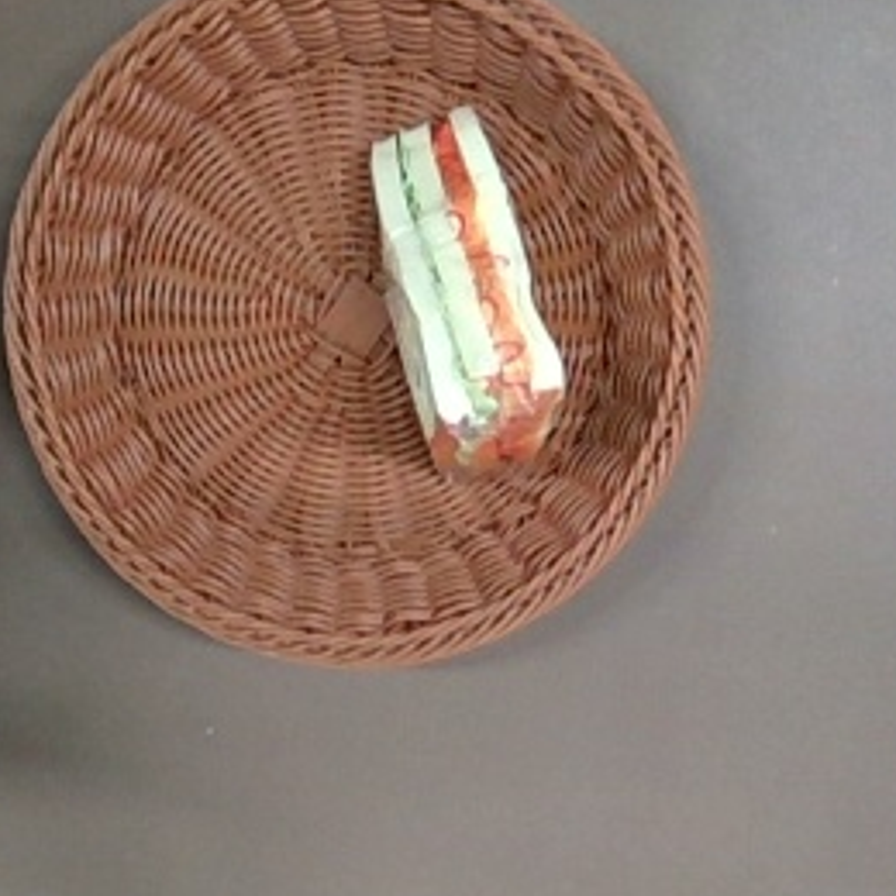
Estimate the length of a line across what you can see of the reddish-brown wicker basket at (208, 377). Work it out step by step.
Real span ≈ 28.8 cm
Edge pixels: (8, 306), (708, 306)
Span in the image = 708 − 8 = 700 px
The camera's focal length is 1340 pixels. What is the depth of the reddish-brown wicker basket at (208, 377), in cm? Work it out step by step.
Depth = focal length × real span / span in the image = 1340 × 28.8 / 700 = 55.1 cm
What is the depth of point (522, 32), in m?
0.525
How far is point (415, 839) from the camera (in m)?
0.660
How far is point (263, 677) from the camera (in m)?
0.644
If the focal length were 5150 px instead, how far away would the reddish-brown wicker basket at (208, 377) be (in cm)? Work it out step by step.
Depth = focal length × real span / span in the image = 5150 × 28.8 / 700 = 211.9 cm
